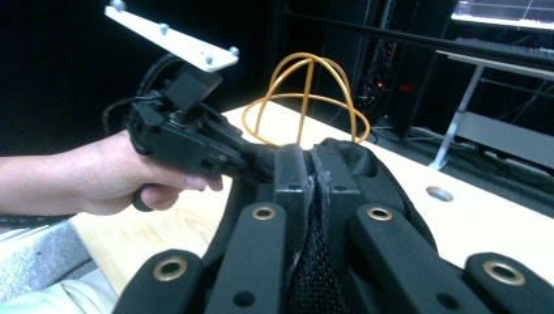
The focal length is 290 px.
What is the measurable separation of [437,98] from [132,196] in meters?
2.28

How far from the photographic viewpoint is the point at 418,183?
577 mm

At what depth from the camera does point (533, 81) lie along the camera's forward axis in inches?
60.18

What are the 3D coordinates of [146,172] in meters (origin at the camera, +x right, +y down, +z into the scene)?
(-0.096, 0.011, 0.210)

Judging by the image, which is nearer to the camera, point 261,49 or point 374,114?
point 261,49

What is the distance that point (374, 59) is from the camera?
2.06m

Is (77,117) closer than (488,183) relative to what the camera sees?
Yes

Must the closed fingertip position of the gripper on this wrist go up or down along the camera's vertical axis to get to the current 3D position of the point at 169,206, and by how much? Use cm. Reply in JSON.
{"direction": "down", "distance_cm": 3.6}

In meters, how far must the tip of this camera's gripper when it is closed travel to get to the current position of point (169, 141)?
0.12

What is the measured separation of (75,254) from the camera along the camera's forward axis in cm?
102.9

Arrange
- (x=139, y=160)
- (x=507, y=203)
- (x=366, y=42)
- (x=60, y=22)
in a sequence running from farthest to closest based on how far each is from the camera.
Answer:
(x=366, y=42), (x=60, y=22), (x=507, y=203), (x=139, y=160)

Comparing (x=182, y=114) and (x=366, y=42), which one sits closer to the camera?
(x=182, y=114)

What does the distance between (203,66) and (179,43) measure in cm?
2.5

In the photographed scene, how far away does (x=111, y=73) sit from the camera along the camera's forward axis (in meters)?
1.18

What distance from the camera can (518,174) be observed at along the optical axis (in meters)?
1.79

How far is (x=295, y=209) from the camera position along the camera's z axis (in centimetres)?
8.0

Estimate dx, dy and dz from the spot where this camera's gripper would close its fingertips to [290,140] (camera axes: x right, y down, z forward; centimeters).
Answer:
(2.6, -4.5, 57.9)

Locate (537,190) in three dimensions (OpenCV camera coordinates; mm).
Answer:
(1553, 201, 1677)

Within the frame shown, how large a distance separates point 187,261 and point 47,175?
224mm

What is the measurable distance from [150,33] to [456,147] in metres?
2.33

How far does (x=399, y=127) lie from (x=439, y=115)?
39.7 centimetres

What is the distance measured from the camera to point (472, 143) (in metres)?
2.02

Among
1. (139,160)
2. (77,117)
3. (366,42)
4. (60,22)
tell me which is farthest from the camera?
(366,42)

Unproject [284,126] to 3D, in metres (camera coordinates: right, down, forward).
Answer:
(0.021, -0.080, 0.754)

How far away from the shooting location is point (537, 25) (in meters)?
1.31

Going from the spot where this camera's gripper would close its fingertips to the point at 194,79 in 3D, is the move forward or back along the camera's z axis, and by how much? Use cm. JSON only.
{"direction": "forward", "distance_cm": 8.4}

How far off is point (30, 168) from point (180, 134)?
0.426 ft
